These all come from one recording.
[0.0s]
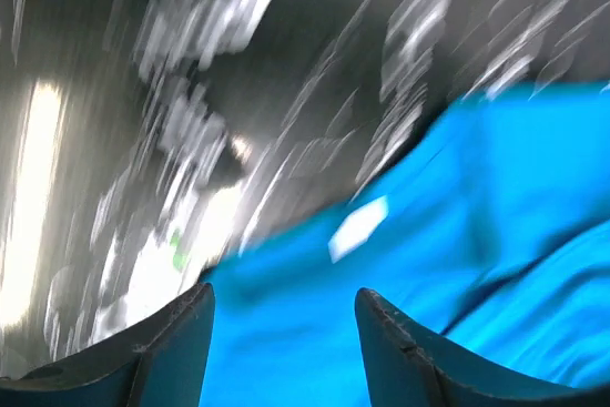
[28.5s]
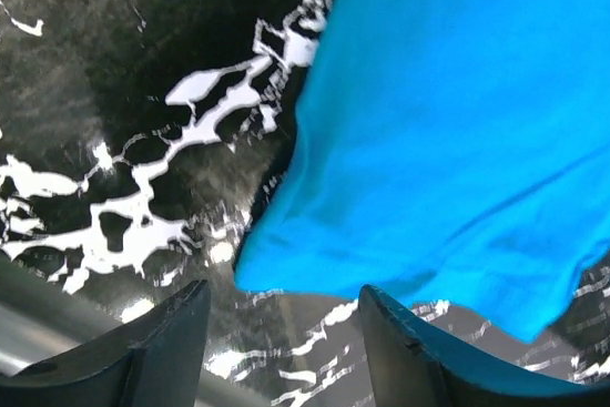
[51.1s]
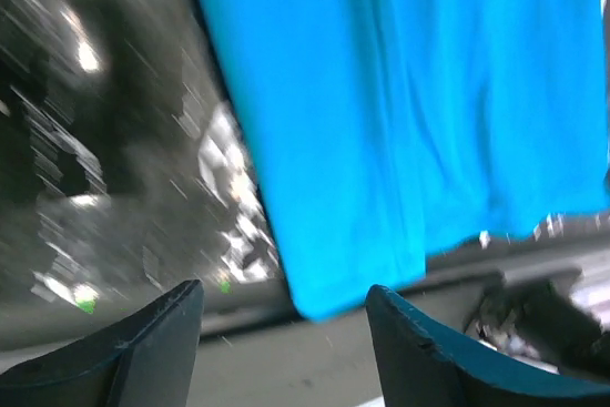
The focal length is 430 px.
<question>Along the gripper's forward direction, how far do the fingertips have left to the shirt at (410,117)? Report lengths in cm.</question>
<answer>10.1 cm along the approach axis.</answer>
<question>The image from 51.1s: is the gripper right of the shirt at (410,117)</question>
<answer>no</answer>
